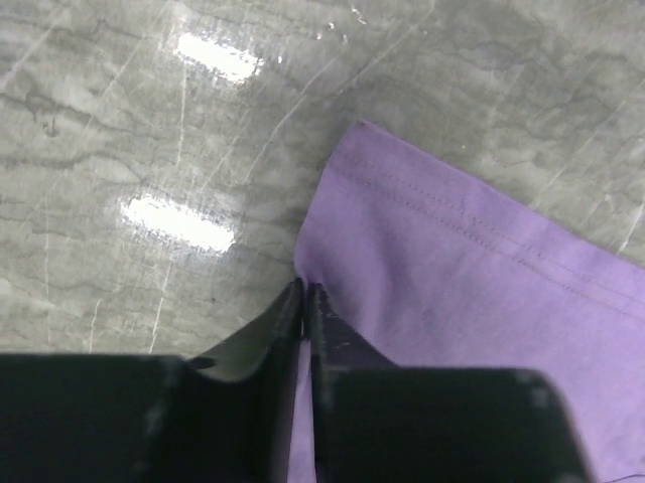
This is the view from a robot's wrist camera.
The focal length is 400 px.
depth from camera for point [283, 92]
The depth is 13 cm.

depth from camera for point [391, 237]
The depth is 15 cm.

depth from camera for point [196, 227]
The depth is 14 cm.

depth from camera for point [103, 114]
The depth is 13 cm.

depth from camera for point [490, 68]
The depth is 13 cm.

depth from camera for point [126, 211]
The depth is 14 cm.

